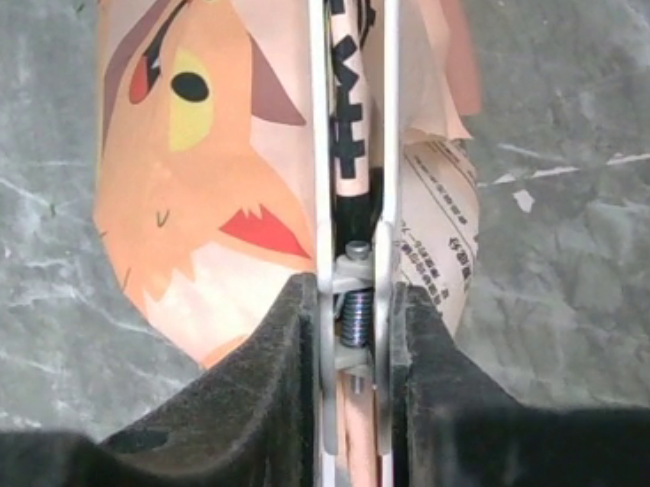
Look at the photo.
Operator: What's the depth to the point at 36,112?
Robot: 33.9 cm
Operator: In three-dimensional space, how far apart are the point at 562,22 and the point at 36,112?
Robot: 22.3 cm
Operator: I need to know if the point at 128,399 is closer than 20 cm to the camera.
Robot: no
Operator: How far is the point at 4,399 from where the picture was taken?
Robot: 34.3 cm
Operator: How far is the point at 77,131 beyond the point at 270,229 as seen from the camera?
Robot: 14.5 cm
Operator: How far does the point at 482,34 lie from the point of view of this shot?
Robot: 29.0 cm
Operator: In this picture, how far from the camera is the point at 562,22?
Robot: 28.3 cm
